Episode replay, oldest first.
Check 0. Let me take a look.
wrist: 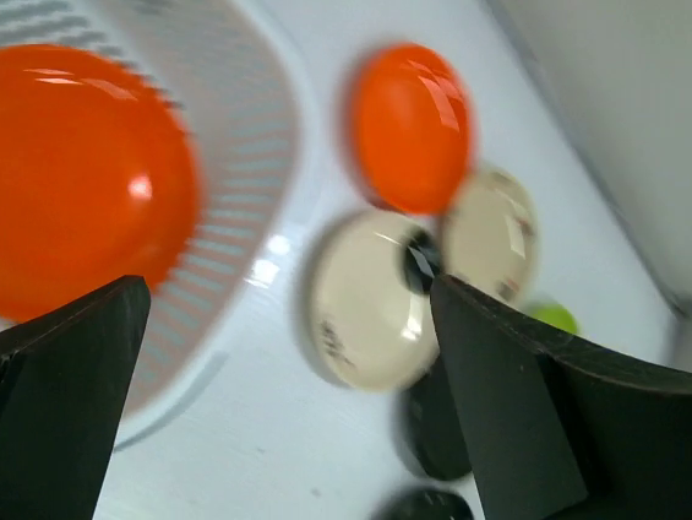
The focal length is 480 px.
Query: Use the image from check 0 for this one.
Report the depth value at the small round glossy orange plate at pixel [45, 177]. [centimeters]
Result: Somewhere near 26.8 centimetres.
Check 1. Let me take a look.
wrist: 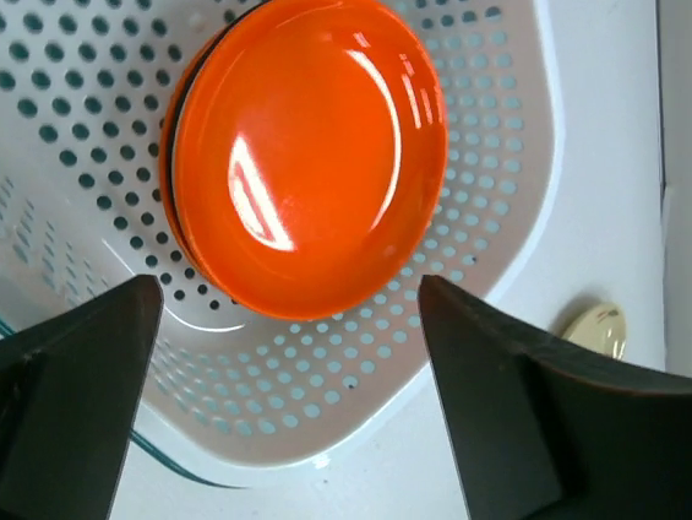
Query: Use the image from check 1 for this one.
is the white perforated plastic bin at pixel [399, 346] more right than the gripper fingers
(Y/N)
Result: Y.
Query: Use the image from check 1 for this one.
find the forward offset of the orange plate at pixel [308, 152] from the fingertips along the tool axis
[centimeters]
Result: Roughly 9.2 centimetres ahead of the tips.
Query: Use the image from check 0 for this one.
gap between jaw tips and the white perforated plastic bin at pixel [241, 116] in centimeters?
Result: Around 16.9 centimetres, I'd say.
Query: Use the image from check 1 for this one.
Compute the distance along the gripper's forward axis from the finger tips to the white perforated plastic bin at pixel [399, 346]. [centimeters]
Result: I'd say 2.5 centimetres.
